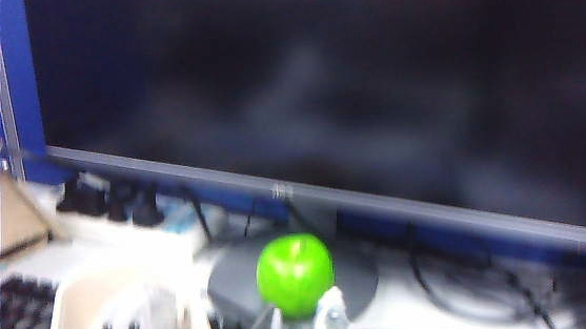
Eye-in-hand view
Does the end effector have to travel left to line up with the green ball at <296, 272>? yep
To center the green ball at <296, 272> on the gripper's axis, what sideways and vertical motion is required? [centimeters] 4.2 cm to the left, then 28.9 cm down
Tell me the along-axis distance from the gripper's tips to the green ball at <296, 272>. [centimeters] 25.8 cm
